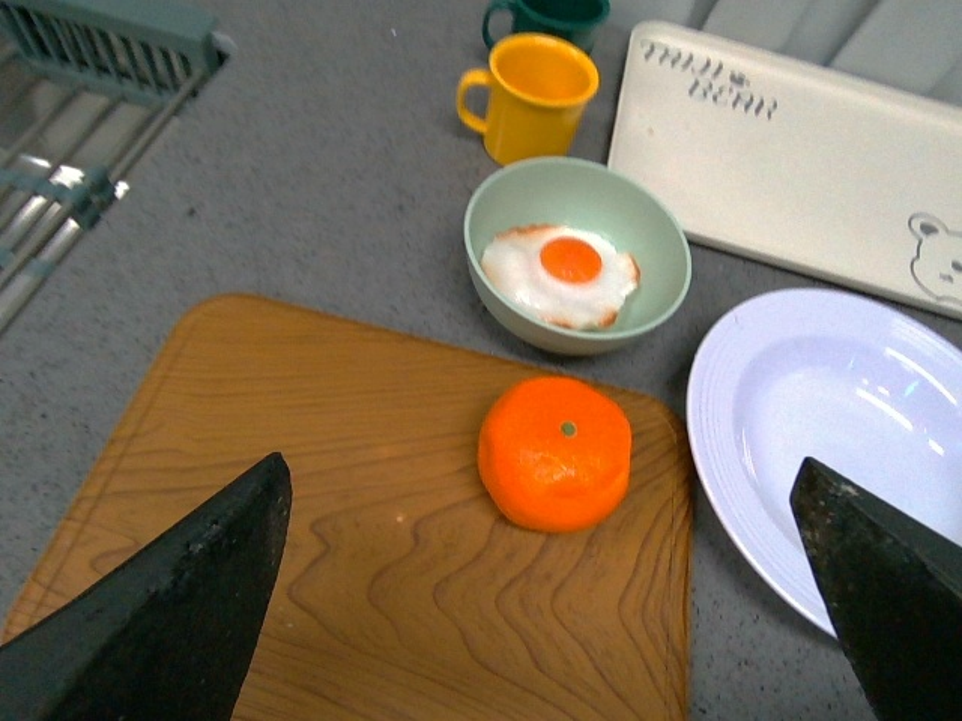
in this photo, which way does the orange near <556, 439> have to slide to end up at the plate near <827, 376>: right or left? right
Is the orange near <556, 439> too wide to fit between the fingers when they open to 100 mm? no
